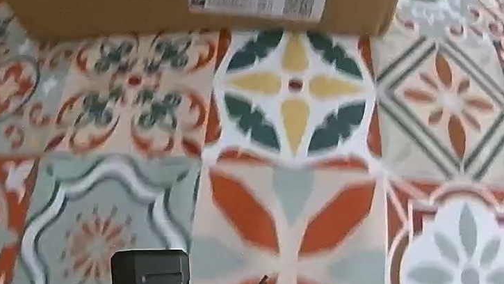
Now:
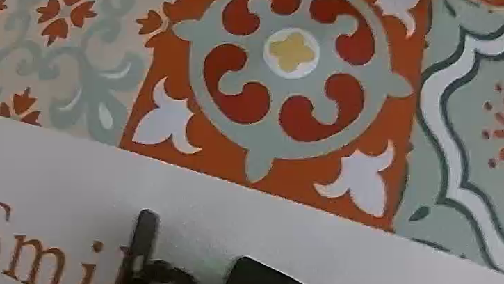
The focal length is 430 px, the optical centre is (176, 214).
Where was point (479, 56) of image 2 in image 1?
[66, 198]
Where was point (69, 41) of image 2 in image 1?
out of view
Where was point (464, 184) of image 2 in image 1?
out of view
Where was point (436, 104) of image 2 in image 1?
[31, 243]
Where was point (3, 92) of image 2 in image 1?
out of view
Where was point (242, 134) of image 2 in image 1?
out of view
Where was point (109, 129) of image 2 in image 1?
out of view
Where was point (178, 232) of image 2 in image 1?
out of view
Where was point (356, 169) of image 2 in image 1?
out of view
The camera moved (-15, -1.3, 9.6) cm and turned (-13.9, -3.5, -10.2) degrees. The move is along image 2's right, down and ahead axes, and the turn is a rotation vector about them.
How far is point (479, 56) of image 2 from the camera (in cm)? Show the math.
Same point in image 1: (66, 198)
Lens distortion: too large to triangulate
Depth ≈ 12.1 cm
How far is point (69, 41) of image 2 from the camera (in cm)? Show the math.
Same point in image 1: out of view, so can't triangulate
Depth ≈ 15.6 cm
